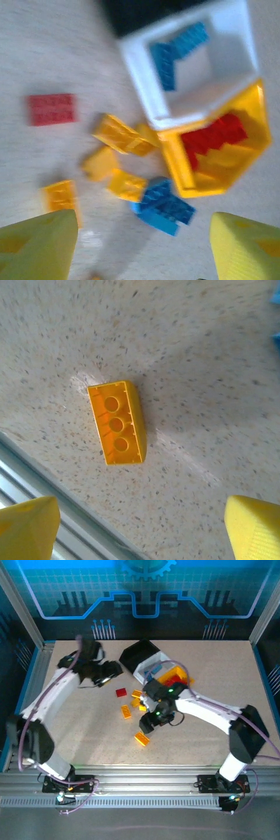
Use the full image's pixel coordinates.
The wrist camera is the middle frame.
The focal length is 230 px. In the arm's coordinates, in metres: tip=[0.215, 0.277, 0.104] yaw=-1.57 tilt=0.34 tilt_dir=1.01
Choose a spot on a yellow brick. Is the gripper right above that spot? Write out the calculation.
Yellow brick: pixel (116, 423)
Where the gripper would land: (175, 433)
Error right in the picture ≈ -0.042 m
Error up in the picture ≈ 0.011 m
Picture right, in the arm's axes = (cos(yaw), sin(yaw)) = (cos(-1.57), sin(-1.57)) = (0.001, -1.000)
Picture up, in the arm's axes = (-sin(yaw), cos(yaw)) = (1.000, 0.001)
Move = error right * picture right + error up * picture up = -0.042 * (0.001, -1.000) + 0.011 * (1.000, 0.001) = (0.011, 0.042) m
Goal = tip + move = (0.215, 0.277) + (0.011, 0.042) = (0.226, 0.319) m
Distance to move = sqrt(0.011^2 + 0.042^2) = 0.043 m
Lined up (within 0.02 m)? 0.043 >= 0.02, so no
